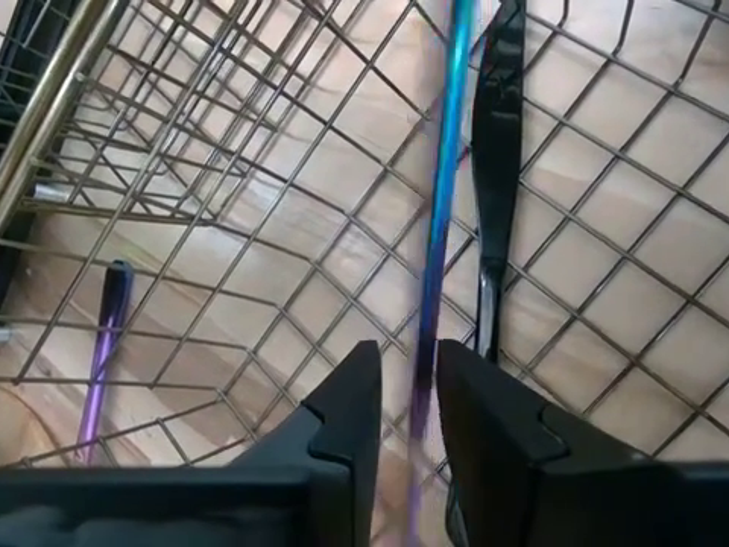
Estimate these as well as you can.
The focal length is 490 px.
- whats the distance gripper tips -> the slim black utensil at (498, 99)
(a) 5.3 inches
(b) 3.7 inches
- a
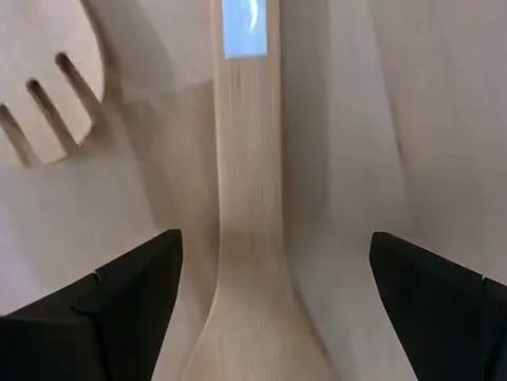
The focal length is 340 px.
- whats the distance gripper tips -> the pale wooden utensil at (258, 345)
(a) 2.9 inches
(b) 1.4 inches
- b
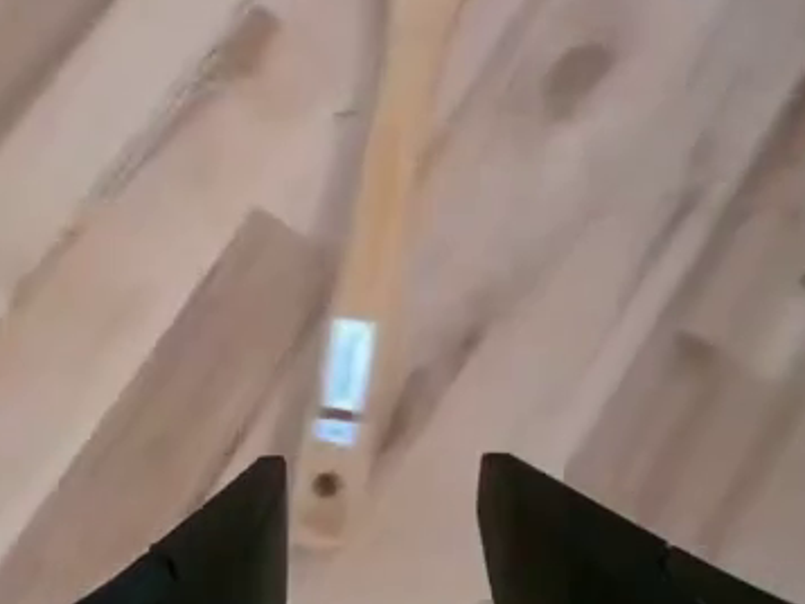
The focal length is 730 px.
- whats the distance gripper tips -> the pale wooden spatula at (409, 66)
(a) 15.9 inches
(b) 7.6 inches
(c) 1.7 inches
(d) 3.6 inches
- b
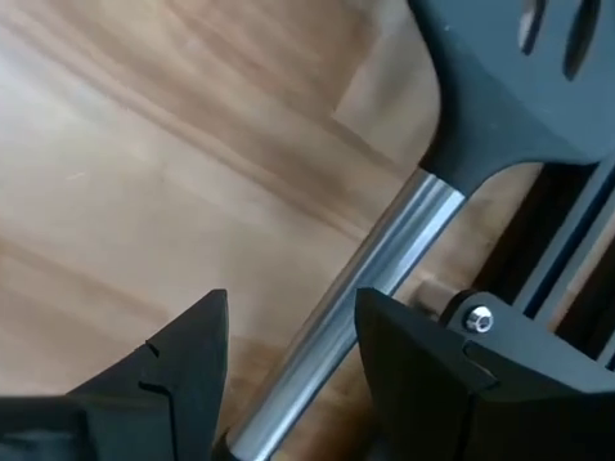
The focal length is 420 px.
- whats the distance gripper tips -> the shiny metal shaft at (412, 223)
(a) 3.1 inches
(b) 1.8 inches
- b
